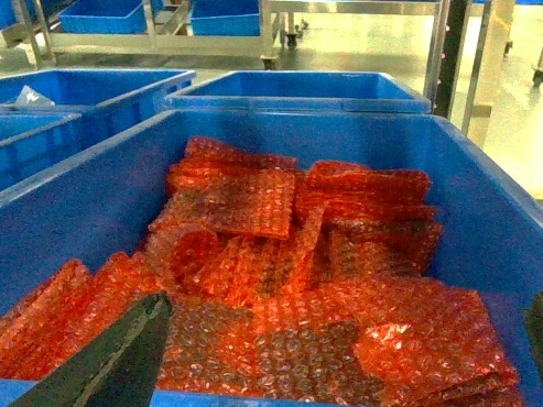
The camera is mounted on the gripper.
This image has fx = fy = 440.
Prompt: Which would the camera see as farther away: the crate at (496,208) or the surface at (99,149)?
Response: surface at (99,149)

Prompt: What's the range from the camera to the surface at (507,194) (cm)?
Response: 28.5

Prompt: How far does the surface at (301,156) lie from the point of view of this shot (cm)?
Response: 56.9

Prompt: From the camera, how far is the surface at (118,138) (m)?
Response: 0.441

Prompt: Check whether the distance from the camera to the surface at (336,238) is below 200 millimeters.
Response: nope

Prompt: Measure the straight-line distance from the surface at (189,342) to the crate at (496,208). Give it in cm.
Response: 22.2

